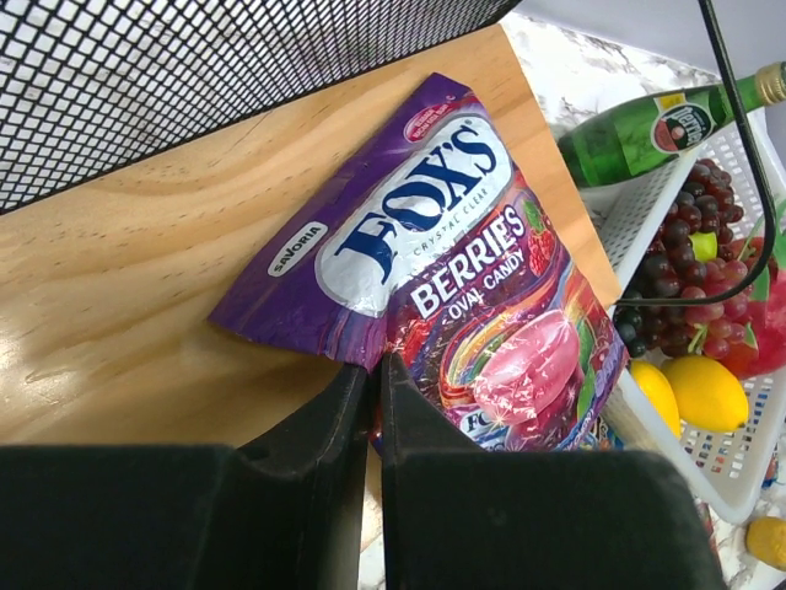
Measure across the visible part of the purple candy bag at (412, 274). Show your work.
True size ≈ 13.6 cm
Edges: (322, 187), (580, 437)
Apparent size = √((580 - 322)² + (437 - 187)²) = 359 px
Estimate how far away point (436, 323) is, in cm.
15.3
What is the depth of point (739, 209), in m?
0.509
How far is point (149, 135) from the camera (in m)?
0.139
